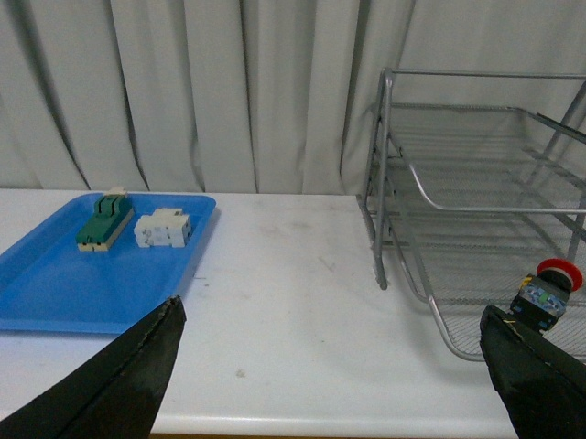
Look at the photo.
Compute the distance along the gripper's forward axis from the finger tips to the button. 16.1 cm
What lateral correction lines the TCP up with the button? Right 21.1 cm
